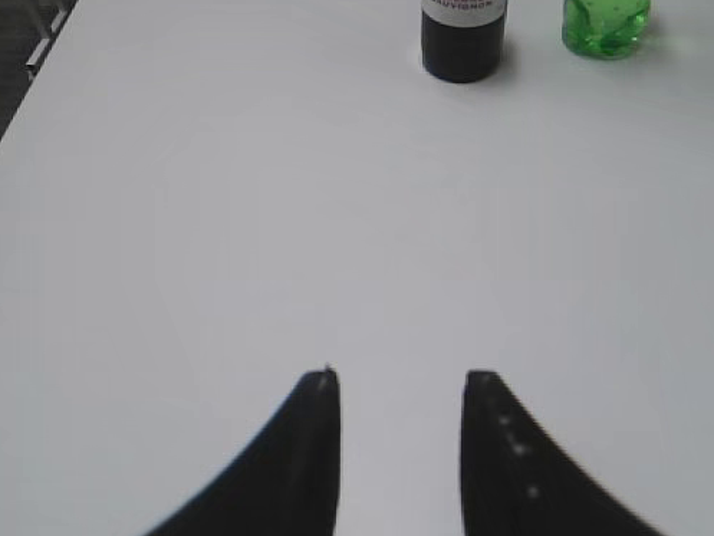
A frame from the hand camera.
distance from camera to pixel (339, 265)? Reply in plain English.
Along the camera's viewing axis, pixel (339, 265) is 43.8 cm out.

Please determine how far apart pixel (339, 265) and pixel (346, 450) are. Reply in plain English.
Measured point to point, pixel (339, 265) and pixel (346, 450) are 12.0 cm apart.

Determine whether pixel (387, 204) is positioned at a distance of less than 30 cm from the camera. Yes or no?
No

Compute the depth of pixel (398, 342) in camera coordinates. Reply in plain English.
The distance between the lens and pixel (398, 342) is 40.0 cm.

I need the actual distance from pixel (25, 191) to pixel (398, 342), not the on-screen one. Reply in plain English.
The distance of pixel (25, 191) from pixel (398, 342) is about 29.0 cm.

